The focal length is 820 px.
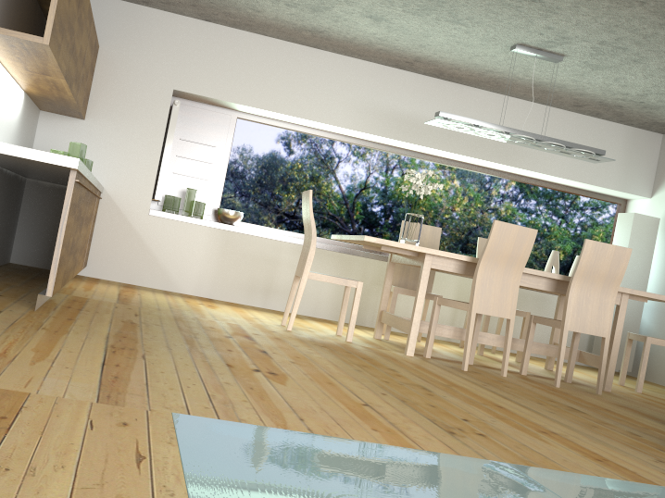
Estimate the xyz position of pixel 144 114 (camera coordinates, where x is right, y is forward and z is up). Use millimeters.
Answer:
(-1668, 7230, 1198)

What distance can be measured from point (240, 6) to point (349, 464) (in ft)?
16.9

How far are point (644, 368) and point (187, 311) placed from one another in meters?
3.52

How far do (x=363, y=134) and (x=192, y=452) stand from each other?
6.01 metres

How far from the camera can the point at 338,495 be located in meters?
1.94

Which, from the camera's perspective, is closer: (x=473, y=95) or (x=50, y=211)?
(x=50, y=211)

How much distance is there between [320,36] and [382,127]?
1096 millimetres

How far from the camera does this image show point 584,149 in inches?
256

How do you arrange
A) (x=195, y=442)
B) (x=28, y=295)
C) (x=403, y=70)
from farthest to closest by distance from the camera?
1. (x=403, y=70)
2. (x=28, y=295)
3. (x=195, y=442)

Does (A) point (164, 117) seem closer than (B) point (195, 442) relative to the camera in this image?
No

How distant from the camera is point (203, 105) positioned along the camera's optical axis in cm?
774

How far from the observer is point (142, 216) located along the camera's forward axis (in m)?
7.25

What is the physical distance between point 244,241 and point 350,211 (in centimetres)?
123

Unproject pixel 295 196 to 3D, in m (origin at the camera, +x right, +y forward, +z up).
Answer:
(-0.36, 8.01, 0.51)

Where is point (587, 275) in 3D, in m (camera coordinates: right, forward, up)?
(1.72, 5.63, -0.18)

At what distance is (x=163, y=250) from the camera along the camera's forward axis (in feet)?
24.0

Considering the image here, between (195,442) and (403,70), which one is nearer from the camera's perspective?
(195,442)

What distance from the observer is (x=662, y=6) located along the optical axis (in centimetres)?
506

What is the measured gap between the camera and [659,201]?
8.30 metres

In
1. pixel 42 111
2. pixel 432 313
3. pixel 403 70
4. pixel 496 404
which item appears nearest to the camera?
pixel 496 404

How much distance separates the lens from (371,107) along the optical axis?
304 inches

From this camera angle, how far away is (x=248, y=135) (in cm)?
788

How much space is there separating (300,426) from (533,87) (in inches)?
223
